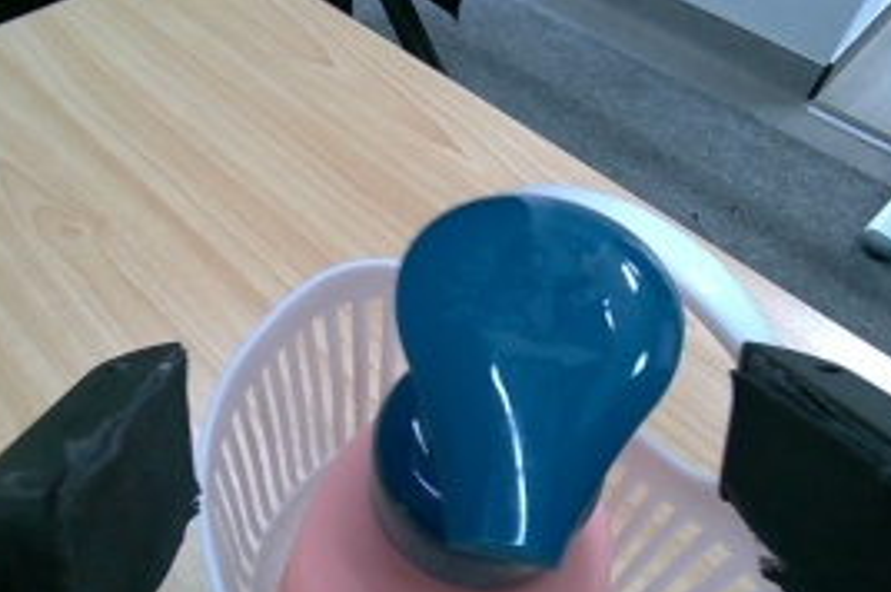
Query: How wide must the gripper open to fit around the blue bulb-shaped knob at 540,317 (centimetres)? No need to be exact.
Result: about 3 centimetres
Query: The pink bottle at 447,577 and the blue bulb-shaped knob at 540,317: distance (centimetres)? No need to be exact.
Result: about 6 centimetres
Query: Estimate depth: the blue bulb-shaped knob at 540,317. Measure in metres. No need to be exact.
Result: about 0.08 metres
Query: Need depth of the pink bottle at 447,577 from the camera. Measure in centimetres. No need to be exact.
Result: about 12 centimetres
